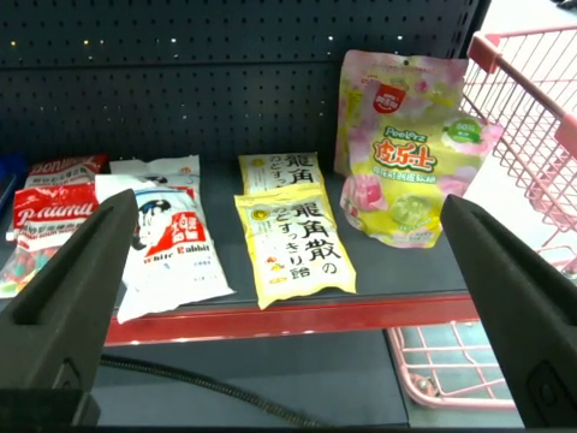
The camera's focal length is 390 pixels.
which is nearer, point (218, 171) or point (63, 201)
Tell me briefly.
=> Pretty sure it's point (63, 201).
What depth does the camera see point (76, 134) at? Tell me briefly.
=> I'd say 58.5 cm.
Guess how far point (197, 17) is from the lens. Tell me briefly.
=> Looks like 49.8 cm.
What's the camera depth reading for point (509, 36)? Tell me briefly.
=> Looks like 53.5 cm.
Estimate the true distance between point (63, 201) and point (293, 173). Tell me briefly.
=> It comes to 32.4 cm.
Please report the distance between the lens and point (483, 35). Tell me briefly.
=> 54.3 cm, roughly.
